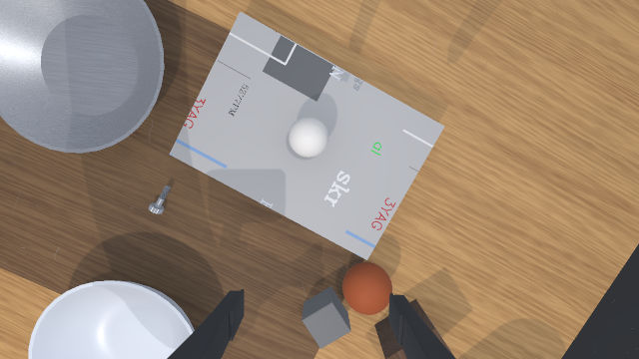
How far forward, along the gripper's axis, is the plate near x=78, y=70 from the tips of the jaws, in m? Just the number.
0.147
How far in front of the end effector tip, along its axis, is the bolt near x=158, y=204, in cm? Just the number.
14.1
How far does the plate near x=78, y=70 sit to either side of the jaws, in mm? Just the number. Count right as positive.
-210
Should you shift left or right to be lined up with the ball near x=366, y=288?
right
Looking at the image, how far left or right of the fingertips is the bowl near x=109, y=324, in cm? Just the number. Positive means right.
-19.7
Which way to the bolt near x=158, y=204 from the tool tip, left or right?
left
